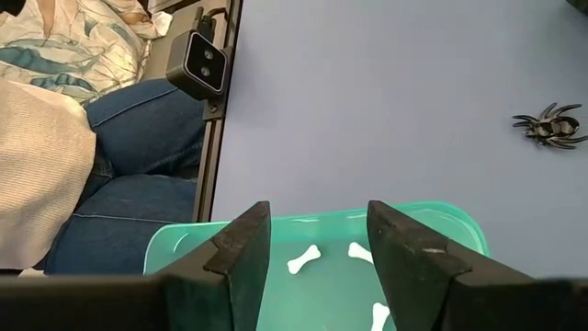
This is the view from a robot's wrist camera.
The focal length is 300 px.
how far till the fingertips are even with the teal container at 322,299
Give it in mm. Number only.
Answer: 58
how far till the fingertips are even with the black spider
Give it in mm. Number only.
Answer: 65
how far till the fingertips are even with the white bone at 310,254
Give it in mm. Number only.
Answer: 79
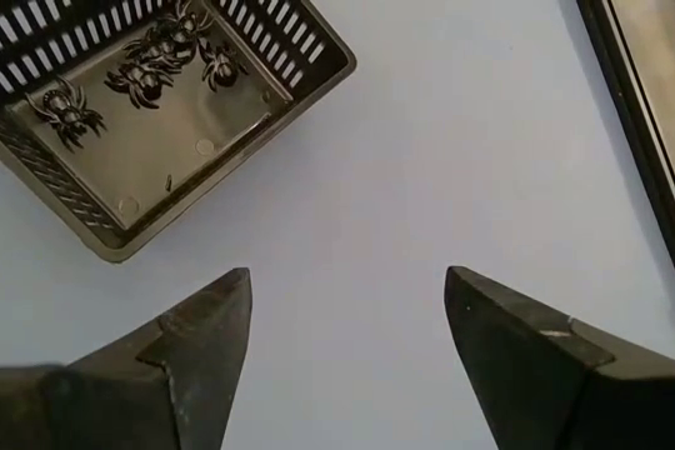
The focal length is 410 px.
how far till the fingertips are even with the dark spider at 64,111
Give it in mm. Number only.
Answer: 117
